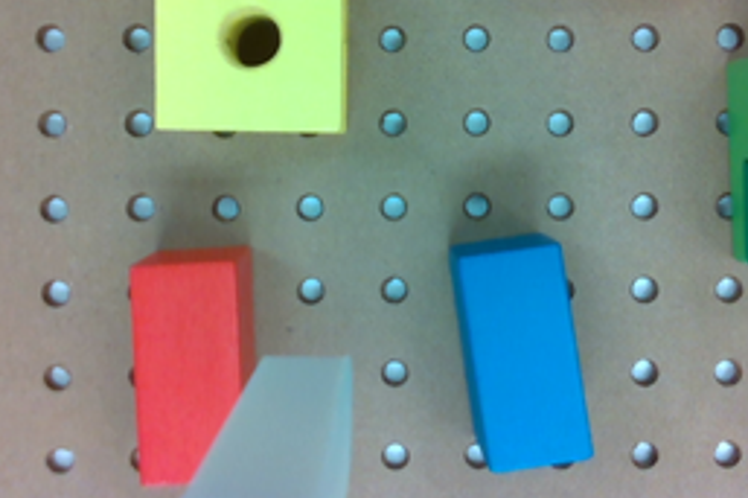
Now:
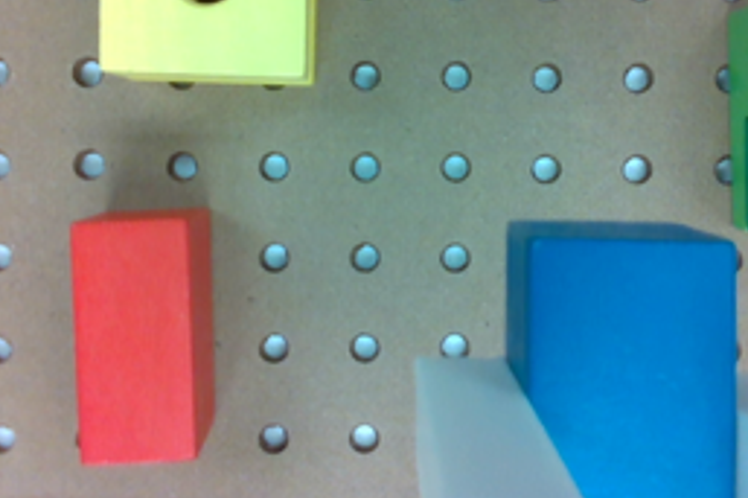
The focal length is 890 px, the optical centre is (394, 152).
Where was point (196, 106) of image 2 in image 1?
[238, 152]
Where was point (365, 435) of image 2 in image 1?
[395, 453]
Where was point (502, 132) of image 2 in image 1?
[519, 173]
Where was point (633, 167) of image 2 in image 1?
[640, 204]
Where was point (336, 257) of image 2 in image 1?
[367, 290]
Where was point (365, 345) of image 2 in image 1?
[395, 370]
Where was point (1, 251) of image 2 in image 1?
[60, 288]
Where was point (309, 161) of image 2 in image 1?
[342, 202]
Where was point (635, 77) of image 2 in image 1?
[642, 121]
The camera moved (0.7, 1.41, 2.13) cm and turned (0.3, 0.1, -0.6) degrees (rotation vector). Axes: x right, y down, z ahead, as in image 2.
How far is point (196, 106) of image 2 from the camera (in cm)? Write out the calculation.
In image 1: (238, 152)
Lens distortion: small
Without the rotation = (238, 152) rotated by (-0.3, -0.1, 0.6) degrees = (236, 155)
Shift in y = 155 - 106 = 49 px
Pixels from centre = 155 - 152 = 3 px
Depth = (focal length * move down - pixels from centre * move ahead) / shift = (890 * 1.41 - 3 * 2.13) / 49 = (1254.9 - 6.39) / 49 = 1248.51 / 49 = 25.5 cm
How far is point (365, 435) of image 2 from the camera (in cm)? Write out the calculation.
In image 1: (395, 453)
Lens distortion: small
Without the rotation = (395, 453) rotated by (-0.3, -0.1, 0.6) degrees = (390, 458)
Shift in x = 390 - 365 = 25 px
Pixels from centre = 390 - 394 = -4 px
Depth = (focal length * move right - pixels from centre * move ahead) / shift = (890 * 0.7 - (-4) * 2.13) / 25 = (623 - (-8.52)) / 25 = 631.52 / 25 = 25.3 cm
